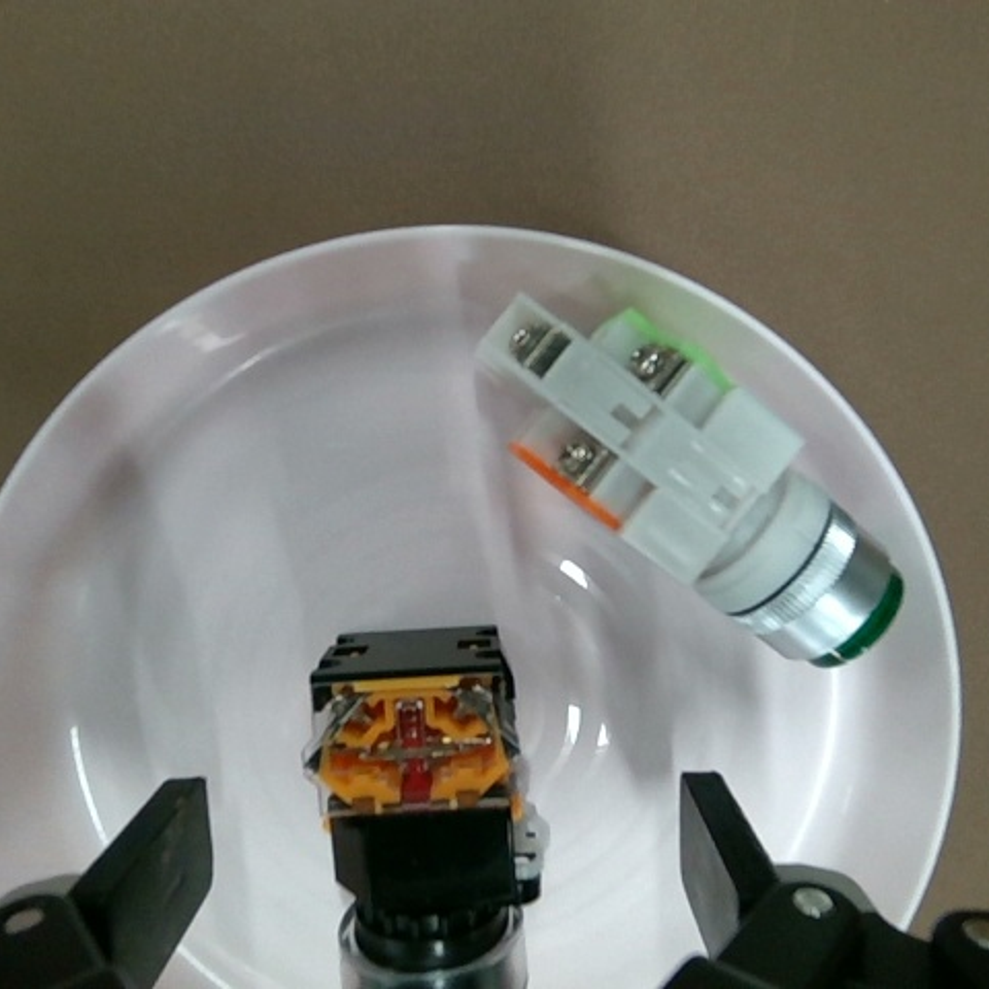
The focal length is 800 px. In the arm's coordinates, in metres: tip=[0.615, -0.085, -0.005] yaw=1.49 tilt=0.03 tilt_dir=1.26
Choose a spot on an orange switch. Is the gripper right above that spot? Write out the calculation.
Orange switch: at (417, 775)
Spot straight below the gripper: (445, 788)
Gap right in the picture ~ -0.003 m
Gap up in the picture ~ 0.018 m
Picture right, in the arm's axes = (cos(yaw), sin(yaw)) = (cos(1.49), sin(1.49)) = (0.081, 0.997)
Picture up, in the arm's axes = (-sin(yaw), cos(yaw)) = (-0.997, 0.081)
Move = gap right * picture right + gap up * picture up = -0.003 * (0.081, 0.997) + 0.018 * (-0.997, 0.081) = (-0.018, -0.002) m
Target = tip + move = (0.615, -0.085) + (-0.018, -0.002) = (0.597, -0.087) m
Length of the move = sqrt((-0.018)**2 + (-0.002)**2) = 0.018 m
Lined up (within 0.02 m)? 0.018 < 0.02, so yes
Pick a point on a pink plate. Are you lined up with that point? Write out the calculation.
Pink plate: at (205, 559)
Spot straight below the gripper: (445, 788)
Gap right in the picture ~ -0.046 m
Gap up in the picture ~ 0.048 m
Picture right, in the arm's axes = (cos(yaw), sin(yaw)) = (cos(1.49), sin(1.49)) = (0.081, 0.997)
Picture up, in the arm's axes = (-sin(yaw), cos(yaw)) = (-0.997, 0.081)
Move = gap right * picture right + gap up * picture up = -0.046 * (0.081, 0.997) + 0.048 * (-0.997, 0.081) = (-0.052, -0.042) m
Target = tip + move = (0.615, -0.085) + (-0.052, -0.042) = (0.563, -0.127) m
Length of the move = sqrt((-0.052)**2 + (-0.042)**2) = 0.067 m
Lined up (within 0.02 m)? 0.067 >= 0.02, so no
